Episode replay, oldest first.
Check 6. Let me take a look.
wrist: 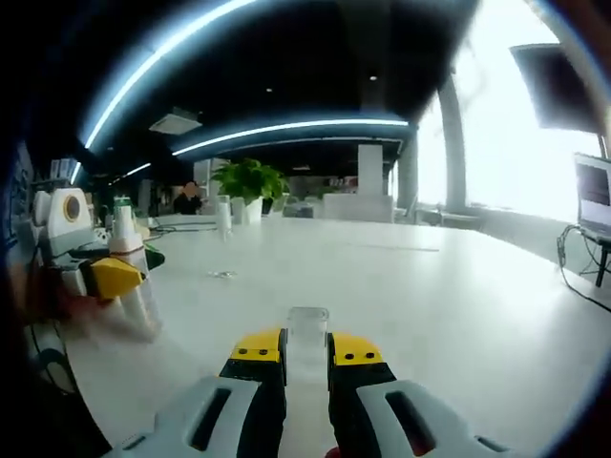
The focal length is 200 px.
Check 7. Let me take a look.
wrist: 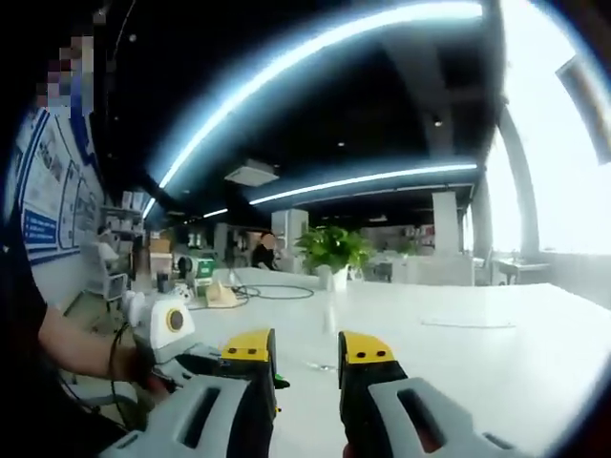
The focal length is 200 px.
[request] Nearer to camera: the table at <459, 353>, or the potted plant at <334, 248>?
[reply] The closer one is the table.
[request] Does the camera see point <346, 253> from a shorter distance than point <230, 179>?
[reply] yes
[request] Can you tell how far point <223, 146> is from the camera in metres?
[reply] About 3.01 meters from the camera.
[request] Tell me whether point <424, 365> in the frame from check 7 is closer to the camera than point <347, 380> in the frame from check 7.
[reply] no
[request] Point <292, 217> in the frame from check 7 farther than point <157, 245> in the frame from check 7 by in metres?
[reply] It's 4.74 meters deeper.
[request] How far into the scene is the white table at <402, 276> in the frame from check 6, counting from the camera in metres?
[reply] 0.30 meters.
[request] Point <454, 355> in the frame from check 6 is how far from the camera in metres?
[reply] Looks like 0.12 meters.
